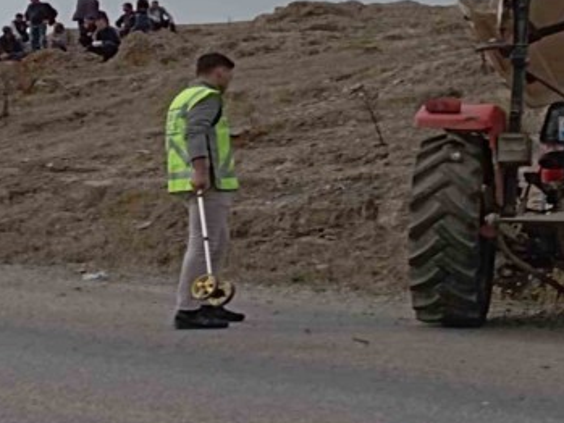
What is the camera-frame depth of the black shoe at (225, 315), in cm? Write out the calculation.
Opposite edges: (200, 307), (244, 319)
Actual size across the line of sight ≈ 30.2 cm
Size in pixels = √((244 - 200)² + (319 - 307)²) = 46 px
Focal length ≈ 1810 px
Distance = focal length · actual size / size in pixels = 1810 · 30.2 / 46 = 1188.3 cm
